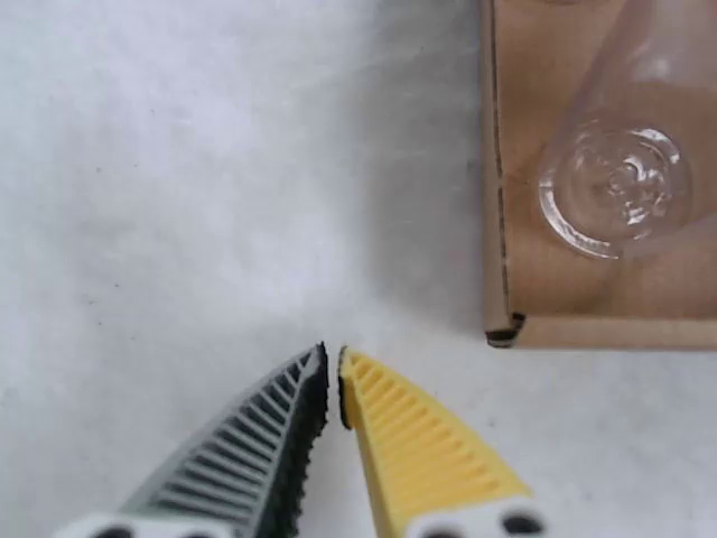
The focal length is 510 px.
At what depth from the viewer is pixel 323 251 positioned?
6.43 inches

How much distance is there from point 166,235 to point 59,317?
0.045 m

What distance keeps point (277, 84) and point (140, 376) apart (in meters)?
0.106

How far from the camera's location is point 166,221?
0.542 ft

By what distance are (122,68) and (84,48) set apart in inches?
0.60

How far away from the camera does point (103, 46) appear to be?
0.169 m

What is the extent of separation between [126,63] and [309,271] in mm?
92

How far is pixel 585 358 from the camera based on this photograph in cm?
15.5

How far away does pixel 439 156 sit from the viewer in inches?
6.46

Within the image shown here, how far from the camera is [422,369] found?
0.524ft

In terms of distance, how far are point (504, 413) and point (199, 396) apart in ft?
0.316

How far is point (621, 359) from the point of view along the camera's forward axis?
0.154 meters

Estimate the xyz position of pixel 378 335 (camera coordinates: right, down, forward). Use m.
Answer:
(0.009, 0.023, 0.162)

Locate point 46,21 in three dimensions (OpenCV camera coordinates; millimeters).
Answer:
(-102, -81, 171)

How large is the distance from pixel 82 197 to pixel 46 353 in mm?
53

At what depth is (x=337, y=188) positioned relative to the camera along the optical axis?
164 millimetres

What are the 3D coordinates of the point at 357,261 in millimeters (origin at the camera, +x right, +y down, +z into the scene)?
(2, -1, 164)

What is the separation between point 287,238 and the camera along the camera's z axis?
0.166m
